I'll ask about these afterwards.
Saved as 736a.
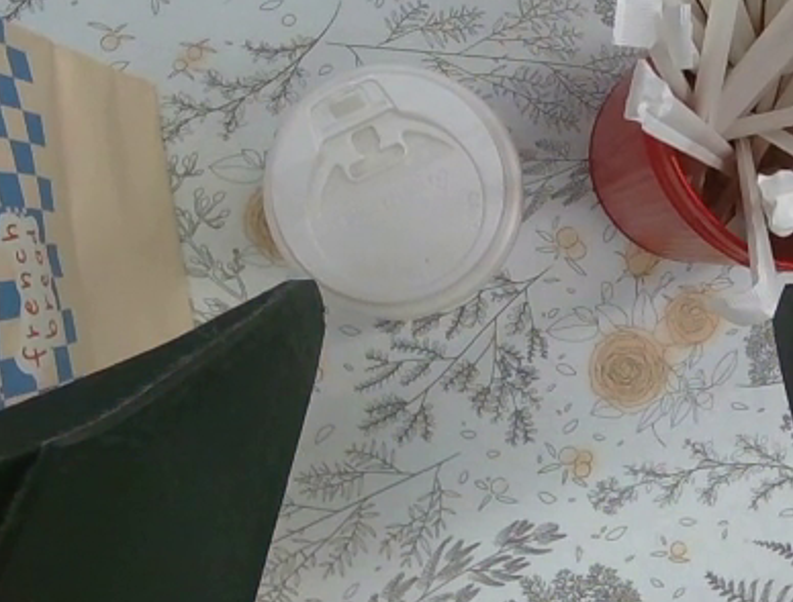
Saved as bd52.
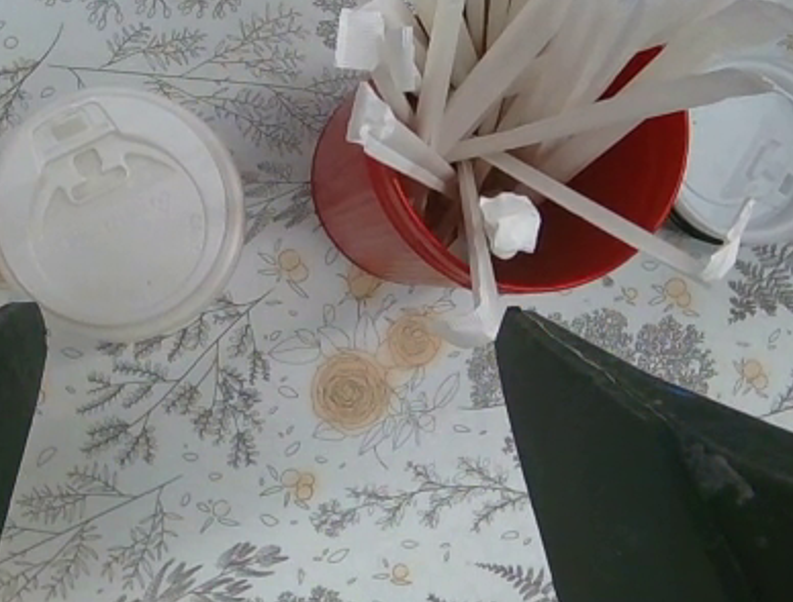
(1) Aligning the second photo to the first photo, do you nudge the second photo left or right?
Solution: Right
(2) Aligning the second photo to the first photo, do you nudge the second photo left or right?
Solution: Right
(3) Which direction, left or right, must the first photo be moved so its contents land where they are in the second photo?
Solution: Left
